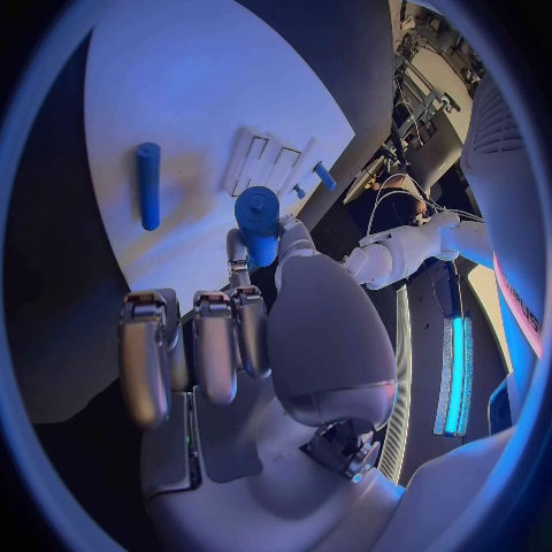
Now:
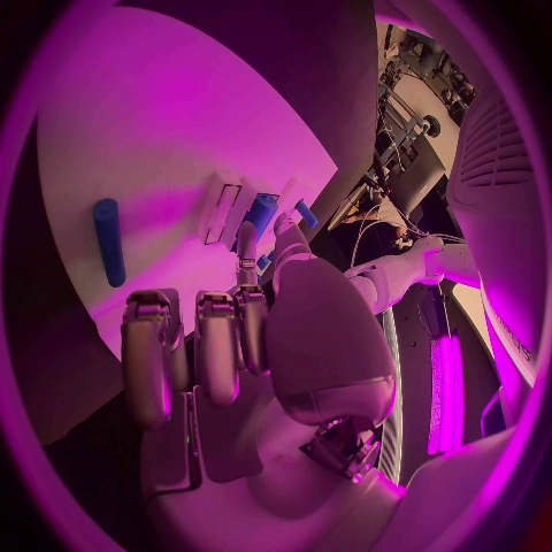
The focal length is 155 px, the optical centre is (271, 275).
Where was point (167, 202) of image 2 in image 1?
[200, 153]
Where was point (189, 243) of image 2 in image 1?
[217, 196]
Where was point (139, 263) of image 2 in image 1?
[170, 213]
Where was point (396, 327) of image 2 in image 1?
[409, 306]
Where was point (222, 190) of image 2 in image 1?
[251, 142]
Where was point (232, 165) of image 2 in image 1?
[259, 122]
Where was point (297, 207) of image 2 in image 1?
[316, 169]
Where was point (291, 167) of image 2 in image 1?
[311, 128]
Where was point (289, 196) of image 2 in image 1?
[309, 154]
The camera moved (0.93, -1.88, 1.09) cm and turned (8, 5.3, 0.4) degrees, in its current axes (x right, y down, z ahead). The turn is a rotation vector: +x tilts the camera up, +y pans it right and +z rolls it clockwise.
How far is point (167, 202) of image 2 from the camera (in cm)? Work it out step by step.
Same point in image 1: (200, 153)
Lens distortion: too large to triangulate
Estimated depth ≈ 8.7 cm
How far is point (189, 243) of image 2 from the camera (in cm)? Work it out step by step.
Same point in image 1: (217, 196)
Lens distortion: too large to triangulate
Estimated depth ≈ 13.3 cm
